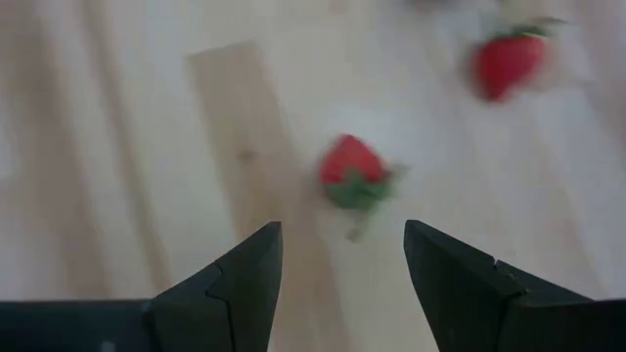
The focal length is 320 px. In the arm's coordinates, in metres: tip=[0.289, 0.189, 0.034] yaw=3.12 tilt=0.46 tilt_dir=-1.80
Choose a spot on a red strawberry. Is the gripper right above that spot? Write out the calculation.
Red strawberry: pixel (351, 170)
Where the gripper would land: (324, 224)
Error right in the picture ~ 0.008 m
Error up in the picture ~ 0.023 m
Picture right, in the arm's axes = (cos(yaw), sin(yaw)) = (cos(3.12), sin(3.12)) = (-1.000, 0.022)
Picture up, in the arm's axes = (-sin(yaw), cos(yaw)) = (-0.022, -1.000)
Move = error right * picture right + error up * picture up = 0.008 * (-1.000, 0.022) + 0.023 * (-0.022, -1.000) = (-0.009, -0.023) m
New position = tip + move = (0.289, 0.189) + (-0.009, -0.023) = (0.280, 0.166) m
Length of the move = sqrt((-0.009)**2 + (-0.023)**2) = 0.025 m
Lined up (within 0.02 m)? 0.025 >= 0.02, so no
